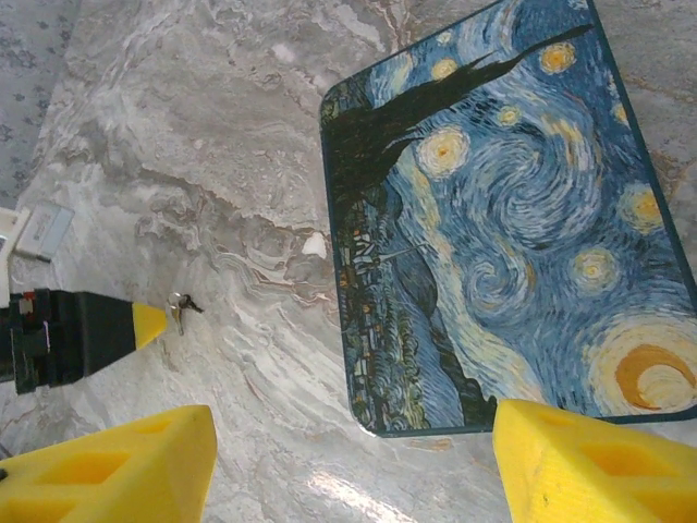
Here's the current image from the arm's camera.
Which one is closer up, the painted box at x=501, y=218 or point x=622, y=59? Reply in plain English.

Closer: the painted box at x=501, y=218

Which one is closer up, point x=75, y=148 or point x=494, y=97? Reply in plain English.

Closer: point x=494, y=97

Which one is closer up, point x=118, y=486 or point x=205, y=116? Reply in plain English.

Closer: point x=118, y=486

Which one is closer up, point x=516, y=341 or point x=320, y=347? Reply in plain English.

Closer: point x=516, y=341

